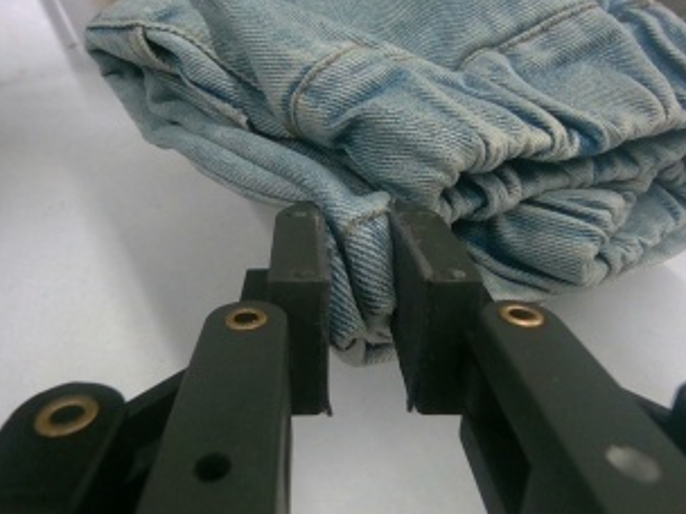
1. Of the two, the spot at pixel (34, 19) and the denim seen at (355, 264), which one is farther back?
The spot at pixel (34, 19)
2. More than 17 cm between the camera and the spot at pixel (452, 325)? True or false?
False
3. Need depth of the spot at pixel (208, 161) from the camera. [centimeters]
13.2 cm
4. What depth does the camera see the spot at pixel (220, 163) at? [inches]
5.1 in
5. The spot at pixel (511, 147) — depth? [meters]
0.113 m
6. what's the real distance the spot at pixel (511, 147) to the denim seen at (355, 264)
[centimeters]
4.6 cm
